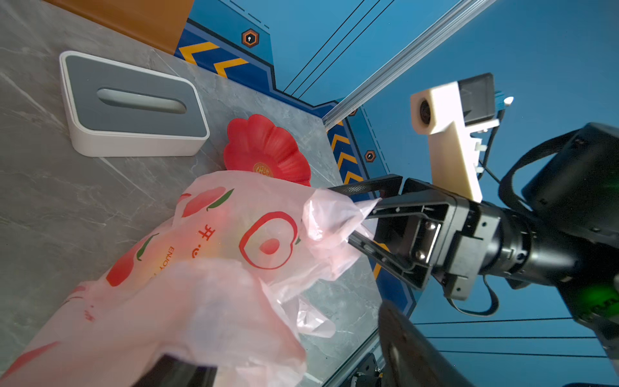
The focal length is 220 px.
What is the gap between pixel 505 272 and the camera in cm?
17.9

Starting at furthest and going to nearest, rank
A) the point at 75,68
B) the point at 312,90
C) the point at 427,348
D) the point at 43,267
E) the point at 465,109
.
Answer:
the point at 312,90, the point at 75,68, the point at 43,267, the point at 465,109, the point at 427,348

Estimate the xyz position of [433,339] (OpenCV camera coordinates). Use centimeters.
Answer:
(40.9, 42.8, 66.8)

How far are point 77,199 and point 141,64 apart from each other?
280 mm

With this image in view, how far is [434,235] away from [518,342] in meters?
0.673

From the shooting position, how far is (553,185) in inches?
6.32

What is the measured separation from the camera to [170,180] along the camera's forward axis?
1.261 ft

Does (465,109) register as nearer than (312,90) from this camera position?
Yes

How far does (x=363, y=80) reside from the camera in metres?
0.790

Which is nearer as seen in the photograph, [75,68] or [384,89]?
[75,68]

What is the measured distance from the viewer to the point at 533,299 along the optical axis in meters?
0.522

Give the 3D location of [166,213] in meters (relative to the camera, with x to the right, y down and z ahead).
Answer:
(-0.224, 0.034, 0.361)

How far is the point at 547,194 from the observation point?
0.164 m

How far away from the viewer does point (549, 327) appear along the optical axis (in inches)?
19.80

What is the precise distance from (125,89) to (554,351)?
3.252 feet

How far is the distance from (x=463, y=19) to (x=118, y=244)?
0.940 m

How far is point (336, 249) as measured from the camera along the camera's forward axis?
166 mm

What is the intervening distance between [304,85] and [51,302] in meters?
0.722

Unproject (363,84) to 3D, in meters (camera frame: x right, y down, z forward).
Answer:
(0.231, -0.373, 0.807)

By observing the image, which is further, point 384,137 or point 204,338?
point 384,137

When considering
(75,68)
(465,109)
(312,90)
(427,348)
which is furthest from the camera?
(312,90)

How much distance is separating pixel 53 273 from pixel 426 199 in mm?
402

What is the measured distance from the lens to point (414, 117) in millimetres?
197
